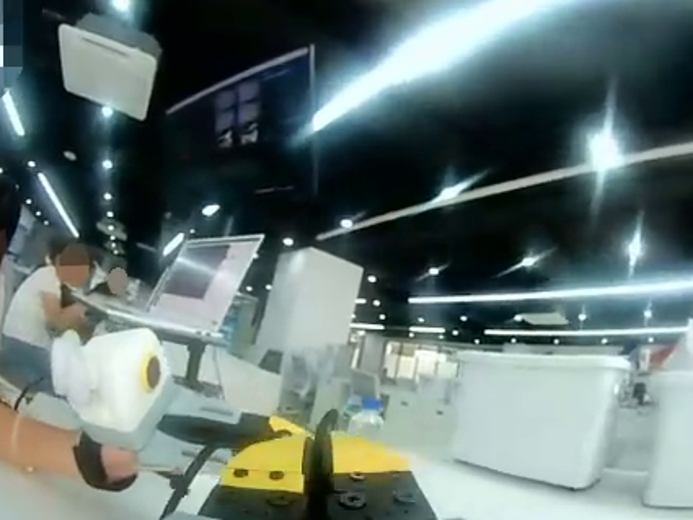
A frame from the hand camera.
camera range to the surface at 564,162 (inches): 97.8
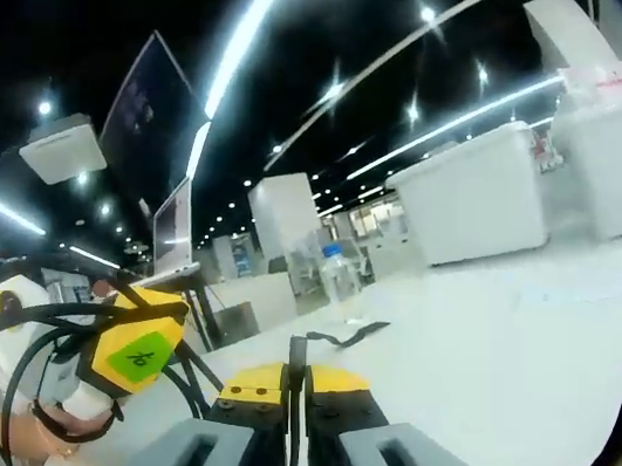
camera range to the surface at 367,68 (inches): 93.6
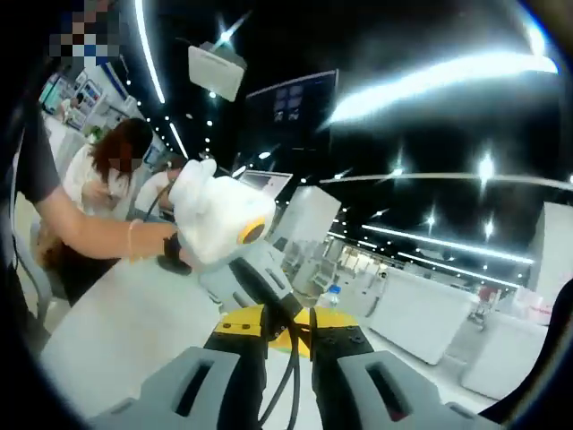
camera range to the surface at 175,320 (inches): 8.9
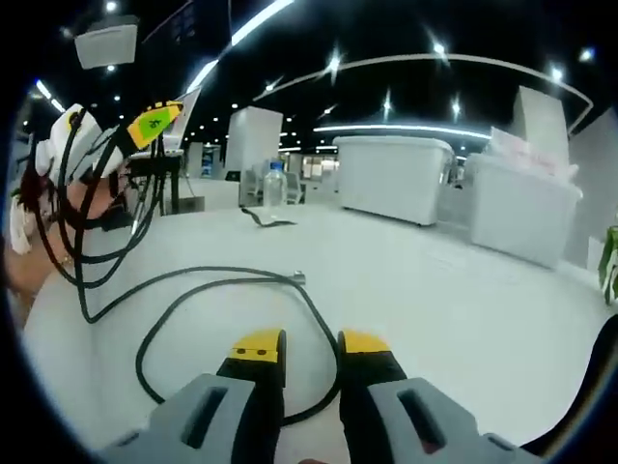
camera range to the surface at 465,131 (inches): 122.9
